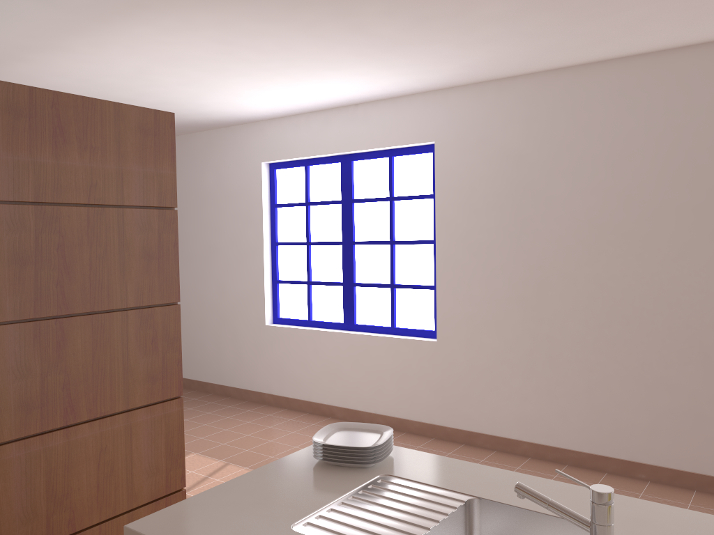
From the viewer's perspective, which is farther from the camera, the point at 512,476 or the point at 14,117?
the point at 14,117

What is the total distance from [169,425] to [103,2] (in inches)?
72.3

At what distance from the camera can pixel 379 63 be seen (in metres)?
3.67

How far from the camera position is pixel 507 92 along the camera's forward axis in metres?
4.06

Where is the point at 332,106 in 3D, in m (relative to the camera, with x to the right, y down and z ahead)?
(-0.19, -1.26, 4.85)

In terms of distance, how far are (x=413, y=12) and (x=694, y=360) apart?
245 cm

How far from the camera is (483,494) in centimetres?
158

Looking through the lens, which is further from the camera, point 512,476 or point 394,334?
point 394,334

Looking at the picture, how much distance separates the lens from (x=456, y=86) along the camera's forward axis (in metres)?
4.27

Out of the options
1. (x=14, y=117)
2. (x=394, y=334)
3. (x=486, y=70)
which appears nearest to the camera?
(x=14, y=117)

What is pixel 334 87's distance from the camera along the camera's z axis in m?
4.23

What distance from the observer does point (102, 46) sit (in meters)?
3.26

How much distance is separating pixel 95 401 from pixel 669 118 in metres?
3.29

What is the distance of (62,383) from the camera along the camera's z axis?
7.25ft

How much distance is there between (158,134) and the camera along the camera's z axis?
2523 mm

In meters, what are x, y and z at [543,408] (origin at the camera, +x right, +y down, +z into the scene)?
(1.21, 0.92, 4.02)

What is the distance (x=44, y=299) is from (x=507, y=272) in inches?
113

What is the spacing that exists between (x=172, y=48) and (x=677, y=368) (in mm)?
3332

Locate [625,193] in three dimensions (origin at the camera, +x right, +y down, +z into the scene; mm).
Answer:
(1591, -440, 3661)

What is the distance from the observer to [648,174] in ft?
11.8

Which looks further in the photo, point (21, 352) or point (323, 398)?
point (323, 398)

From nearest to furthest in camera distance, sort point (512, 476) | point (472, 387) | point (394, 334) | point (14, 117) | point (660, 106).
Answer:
point (512, 476)
point (14, 117)
point (660, 106)
point (472, 387)
point (394, 334)

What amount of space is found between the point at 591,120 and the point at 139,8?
8.56 feet
